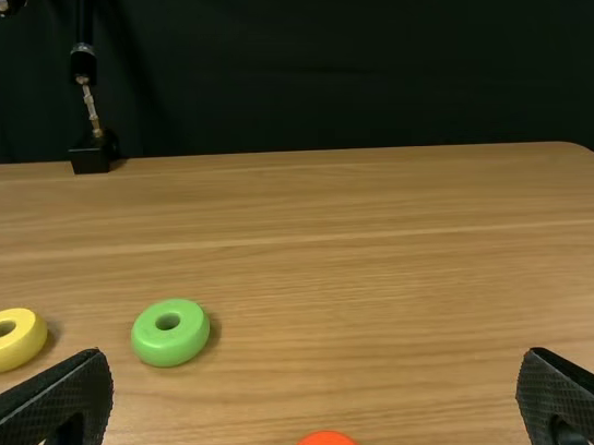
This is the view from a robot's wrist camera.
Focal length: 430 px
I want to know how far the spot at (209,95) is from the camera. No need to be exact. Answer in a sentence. Relative to the camera, the spot at (209,95) sits at a depth of 68 cm.
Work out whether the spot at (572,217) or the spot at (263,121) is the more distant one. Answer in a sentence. Of the spot at (572,217) and the spot at (263,121), the more remote from the camera is the spot at (263,121).
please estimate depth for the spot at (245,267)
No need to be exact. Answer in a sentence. In camera coordinates, the spot at (245,267) has a depth of 38 cm.
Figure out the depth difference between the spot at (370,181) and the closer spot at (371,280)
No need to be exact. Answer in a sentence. Along the depth axis, the spot at (370,181) lies beyond the spot at (371,280) by 16 cm.
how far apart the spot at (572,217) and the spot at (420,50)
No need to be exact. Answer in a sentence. The distance of the spot at (572,217) from the spot at (420,50) is about 34 cm.
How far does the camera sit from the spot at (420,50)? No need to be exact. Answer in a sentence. The estimated depth of the spot at (420,50) from the camera is 64 cm.
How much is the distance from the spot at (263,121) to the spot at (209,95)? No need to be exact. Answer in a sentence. A string stretched from the spot at (263,121) to the spot at (209,95) would measure 9 cm.
